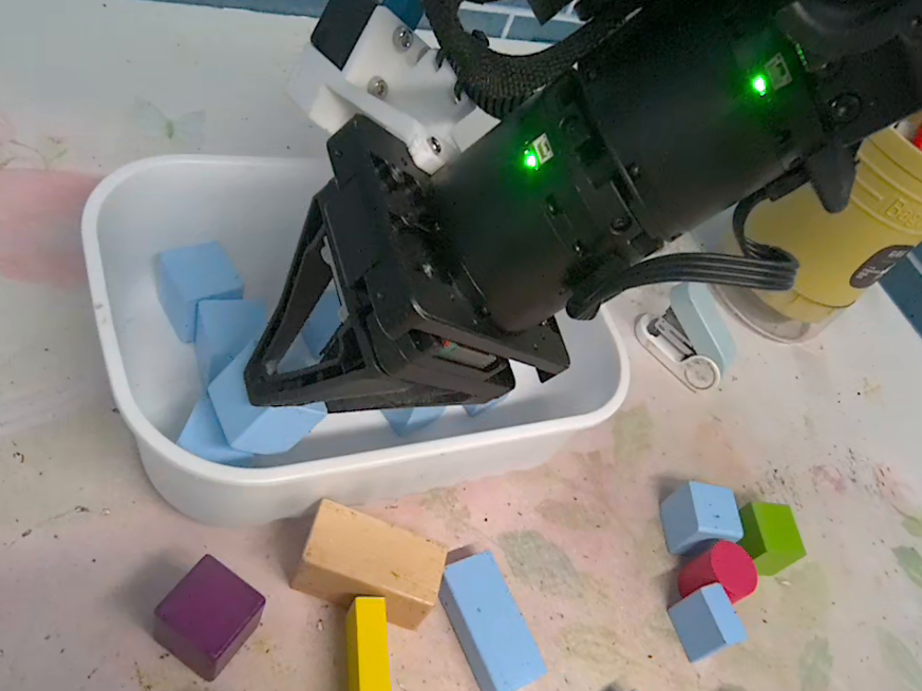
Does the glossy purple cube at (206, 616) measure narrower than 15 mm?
no

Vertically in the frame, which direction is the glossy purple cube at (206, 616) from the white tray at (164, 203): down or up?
down

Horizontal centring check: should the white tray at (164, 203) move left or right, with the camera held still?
right

